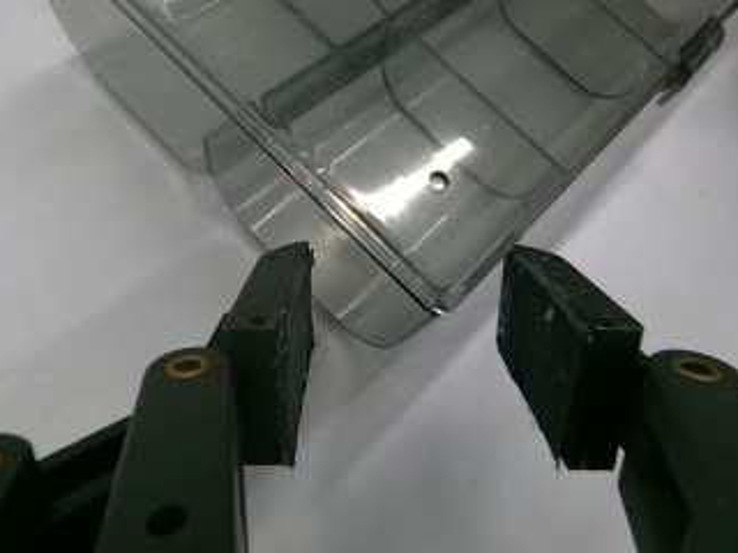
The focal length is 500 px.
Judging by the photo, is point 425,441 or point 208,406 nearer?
point 208,406

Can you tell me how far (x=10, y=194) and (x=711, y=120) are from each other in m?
0.225

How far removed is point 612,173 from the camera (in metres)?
0.165

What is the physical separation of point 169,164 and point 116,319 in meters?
0.043

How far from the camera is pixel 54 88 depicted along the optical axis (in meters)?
0.131

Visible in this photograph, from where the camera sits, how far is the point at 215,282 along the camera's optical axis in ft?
0.404

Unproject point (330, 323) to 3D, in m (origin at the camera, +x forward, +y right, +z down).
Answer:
(0.126, -0.010, 0.012)

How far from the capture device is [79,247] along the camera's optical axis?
0.119 meters

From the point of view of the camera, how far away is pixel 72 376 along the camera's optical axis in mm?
109

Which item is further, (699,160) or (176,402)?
(699,160)

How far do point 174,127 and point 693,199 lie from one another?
0.166 m

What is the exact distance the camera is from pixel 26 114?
0.127 m

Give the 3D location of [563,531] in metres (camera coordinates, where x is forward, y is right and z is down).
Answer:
(0.122, 0.047, 0.062)

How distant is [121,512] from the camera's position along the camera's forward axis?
4.9 cm

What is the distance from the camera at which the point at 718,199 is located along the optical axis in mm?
172

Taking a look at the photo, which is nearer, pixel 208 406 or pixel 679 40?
pixel 208 406

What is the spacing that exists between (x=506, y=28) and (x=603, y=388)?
0.484ft

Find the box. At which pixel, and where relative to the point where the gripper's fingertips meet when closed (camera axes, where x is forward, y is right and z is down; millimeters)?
(388, 312), offset (16, -2, 7)
